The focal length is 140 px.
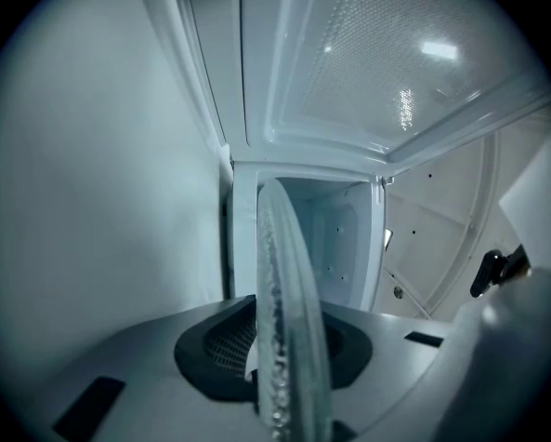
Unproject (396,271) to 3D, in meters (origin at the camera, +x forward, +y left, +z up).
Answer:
(2.266, -2.484, -1.009)

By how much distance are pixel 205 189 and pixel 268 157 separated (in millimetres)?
75

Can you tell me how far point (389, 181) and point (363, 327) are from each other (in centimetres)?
21.6

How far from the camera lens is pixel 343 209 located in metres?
0.280

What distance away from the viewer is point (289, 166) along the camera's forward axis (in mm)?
169

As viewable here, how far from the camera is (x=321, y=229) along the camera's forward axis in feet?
1.281

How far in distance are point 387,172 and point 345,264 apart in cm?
20.3

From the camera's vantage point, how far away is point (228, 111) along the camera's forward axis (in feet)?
0.281

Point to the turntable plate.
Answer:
[289, 339]

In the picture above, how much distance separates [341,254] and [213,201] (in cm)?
28.6

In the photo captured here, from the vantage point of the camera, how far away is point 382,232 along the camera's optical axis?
192 mm

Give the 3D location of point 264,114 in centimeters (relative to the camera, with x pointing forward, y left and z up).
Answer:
(9.3, 0.8, 8.1)

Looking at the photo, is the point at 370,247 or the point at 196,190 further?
the point at 370,247

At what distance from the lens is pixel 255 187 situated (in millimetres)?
168

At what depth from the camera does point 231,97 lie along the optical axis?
7.5cm

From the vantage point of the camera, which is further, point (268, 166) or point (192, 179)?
point (268, 166)

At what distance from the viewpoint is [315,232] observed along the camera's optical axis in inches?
16.18

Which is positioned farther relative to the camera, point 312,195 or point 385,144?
point 312,195
